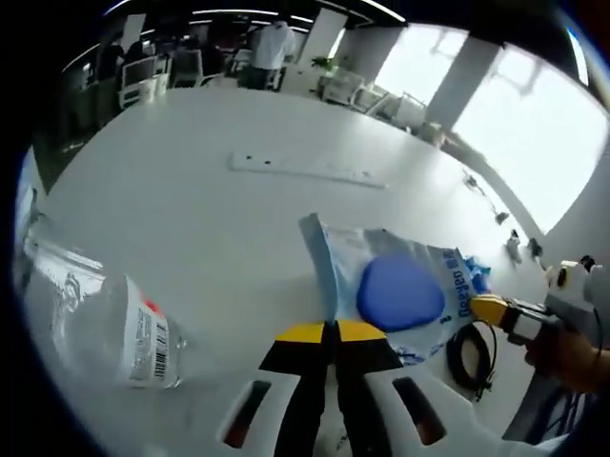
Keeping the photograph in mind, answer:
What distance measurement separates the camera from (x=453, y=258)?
21.2 cm

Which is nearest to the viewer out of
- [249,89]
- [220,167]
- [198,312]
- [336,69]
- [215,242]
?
[198,312]

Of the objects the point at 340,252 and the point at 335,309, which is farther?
the point at 340,252

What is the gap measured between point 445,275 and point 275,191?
245mm

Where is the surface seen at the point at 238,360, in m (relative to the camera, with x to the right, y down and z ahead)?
(-0.070, 0.102, 0.131)

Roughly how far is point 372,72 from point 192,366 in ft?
16.226

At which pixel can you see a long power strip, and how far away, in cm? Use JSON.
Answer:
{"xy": [307, 169], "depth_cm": 33.5}

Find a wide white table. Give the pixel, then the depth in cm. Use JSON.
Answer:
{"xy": [191, 209], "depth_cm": 20.3}

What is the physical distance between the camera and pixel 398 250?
19.1 cm

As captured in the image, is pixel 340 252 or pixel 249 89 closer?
pixel 340 252

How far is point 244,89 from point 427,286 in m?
0.851

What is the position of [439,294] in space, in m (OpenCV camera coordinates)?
(0.118, 0.061, 0.178)

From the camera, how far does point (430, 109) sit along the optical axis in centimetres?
223.7

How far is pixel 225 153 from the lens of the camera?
0.292 m

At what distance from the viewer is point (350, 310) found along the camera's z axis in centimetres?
13.4

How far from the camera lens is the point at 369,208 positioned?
32.4 centimetres

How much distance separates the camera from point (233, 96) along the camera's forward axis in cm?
50.9

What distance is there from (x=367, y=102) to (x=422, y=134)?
1243 mm

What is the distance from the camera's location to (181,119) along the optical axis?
0.330 meters
